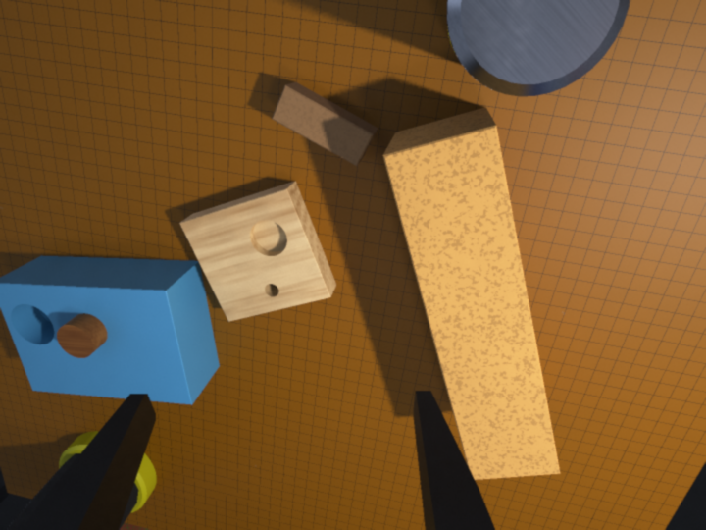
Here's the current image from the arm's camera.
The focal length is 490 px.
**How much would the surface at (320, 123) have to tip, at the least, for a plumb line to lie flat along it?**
90 deg

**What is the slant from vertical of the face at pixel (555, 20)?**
90 deg

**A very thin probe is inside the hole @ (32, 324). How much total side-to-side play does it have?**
1.3 inches

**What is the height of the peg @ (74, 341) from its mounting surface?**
0.6 inches

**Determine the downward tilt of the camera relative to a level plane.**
63 deg

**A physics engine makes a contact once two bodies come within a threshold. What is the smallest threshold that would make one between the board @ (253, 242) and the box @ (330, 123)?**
1.4 inches

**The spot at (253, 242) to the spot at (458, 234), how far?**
5.7 inches

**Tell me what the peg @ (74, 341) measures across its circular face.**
1.1 inches

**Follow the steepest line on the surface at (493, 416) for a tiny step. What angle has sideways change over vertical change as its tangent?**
90 deg

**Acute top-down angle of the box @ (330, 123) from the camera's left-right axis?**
27 deg

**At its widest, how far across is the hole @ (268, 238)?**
1.0 inches

